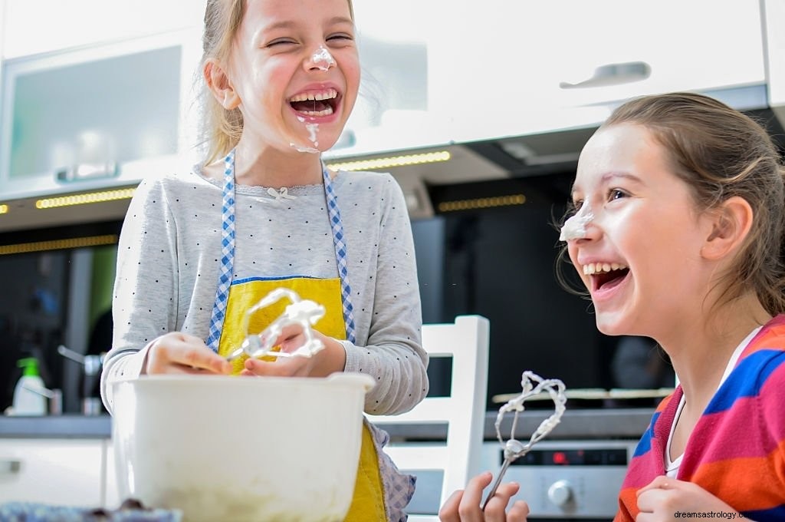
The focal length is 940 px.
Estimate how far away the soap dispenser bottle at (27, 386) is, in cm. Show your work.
Endpoints: (27, 357), (27, 415)
Real size ~ 18.3 cm
Size in pixels = 415 - 357 = 58 px
Depth = focal length * real size / size in pixels = 940 * 18.3 / 58 = 296.6 cm
